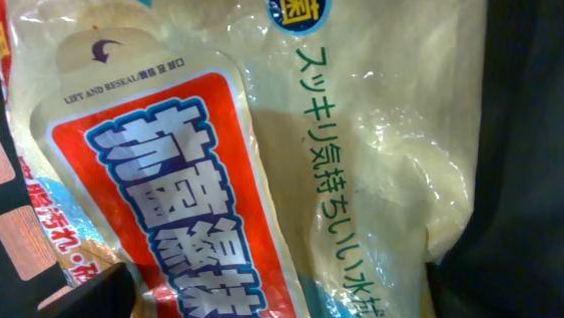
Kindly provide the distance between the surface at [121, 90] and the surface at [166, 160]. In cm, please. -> 1.9 cm
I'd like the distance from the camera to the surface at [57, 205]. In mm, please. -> 83 mm
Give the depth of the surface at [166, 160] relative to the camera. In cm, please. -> 7.8 cm
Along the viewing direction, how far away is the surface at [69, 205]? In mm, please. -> 83 mm
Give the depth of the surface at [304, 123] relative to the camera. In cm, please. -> 7.6 cm
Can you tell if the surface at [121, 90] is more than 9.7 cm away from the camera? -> no
